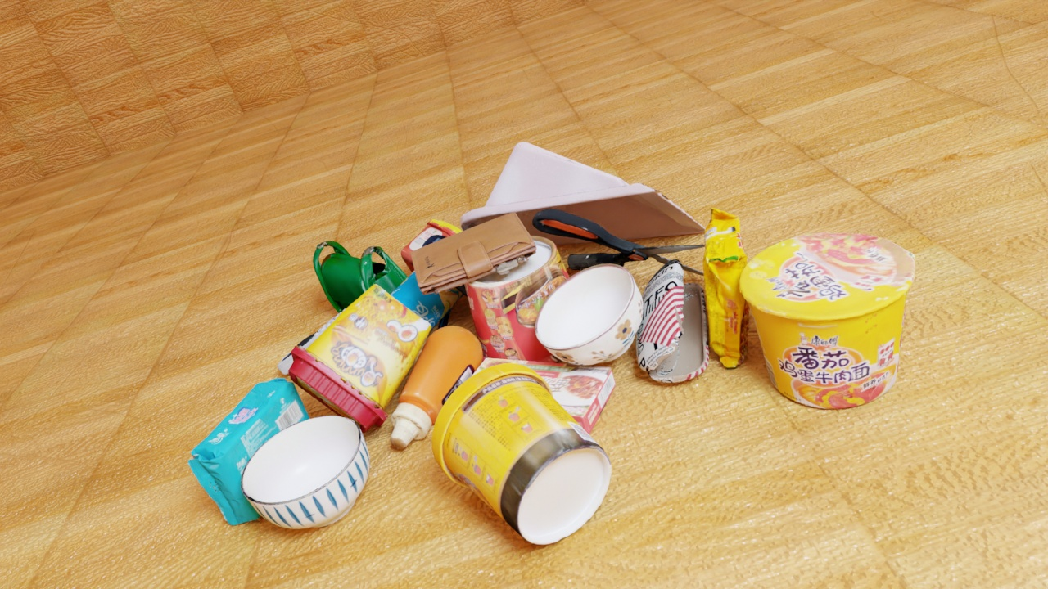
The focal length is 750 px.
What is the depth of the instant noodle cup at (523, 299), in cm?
85.1
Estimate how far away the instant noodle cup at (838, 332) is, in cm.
65.9
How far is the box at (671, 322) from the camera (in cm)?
78.0
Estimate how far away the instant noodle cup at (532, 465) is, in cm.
62.5
